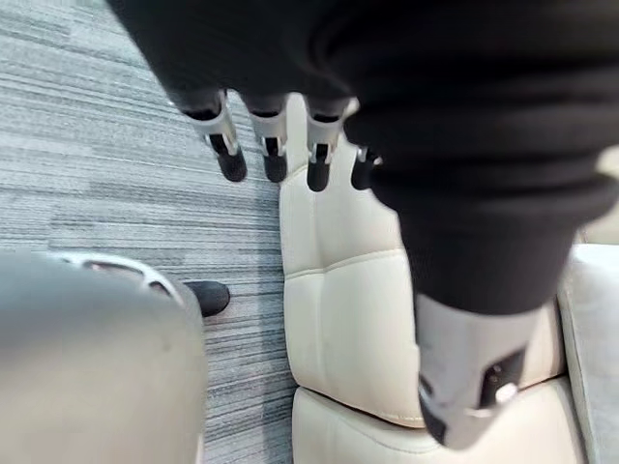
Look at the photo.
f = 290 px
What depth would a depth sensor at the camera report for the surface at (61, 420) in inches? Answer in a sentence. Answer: The camera sees the surface at (61, 420) at a depth of 4.7 in.
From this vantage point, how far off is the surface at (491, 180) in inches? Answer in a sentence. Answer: The camera depth at the surface at (491, 180) is 1.9 in.
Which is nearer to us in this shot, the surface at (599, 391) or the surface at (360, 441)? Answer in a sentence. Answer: Of the surface at (360, 441) and the surface at (599, 391), the one nearer the lens is the surface at (360, 441).
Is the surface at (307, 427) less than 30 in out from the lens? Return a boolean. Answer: true
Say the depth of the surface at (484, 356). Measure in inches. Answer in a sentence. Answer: In camera coordinates, the surface at (484, 356) has a depth of 2.6 in.
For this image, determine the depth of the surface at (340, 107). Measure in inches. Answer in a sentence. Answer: The depth of the surface at (340, 107) is 3.9 in.
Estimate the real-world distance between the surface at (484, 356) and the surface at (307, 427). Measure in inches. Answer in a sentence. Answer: From the surface at (484, 356) to the surface at (307, 427) it is 20.1 in.
